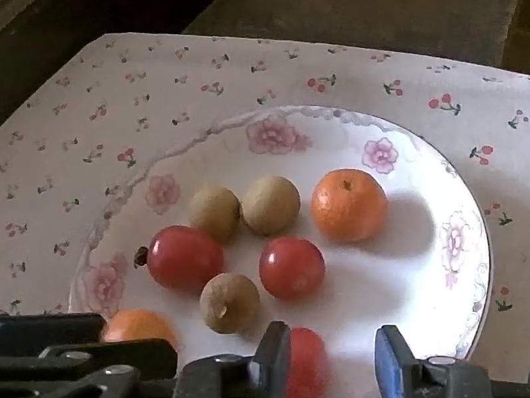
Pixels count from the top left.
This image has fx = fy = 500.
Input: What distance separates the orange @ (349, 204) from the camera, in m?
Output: Its depth is about 0.217 m.
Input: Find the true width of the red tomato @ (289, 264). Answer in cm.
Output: I'd say 2.9 cm.
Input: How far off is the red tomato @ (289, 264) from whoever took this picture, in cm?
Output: Depth: 20.9 cm.
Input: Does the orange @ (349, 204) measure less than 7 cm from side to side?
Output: Yes
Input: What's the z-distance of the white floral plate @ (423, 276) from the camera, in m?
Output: 0.213 m, roughly.
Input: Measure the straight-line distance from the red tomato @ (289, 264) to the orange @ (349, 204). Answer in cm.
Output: Roughly 3.7 cm in a straight line.
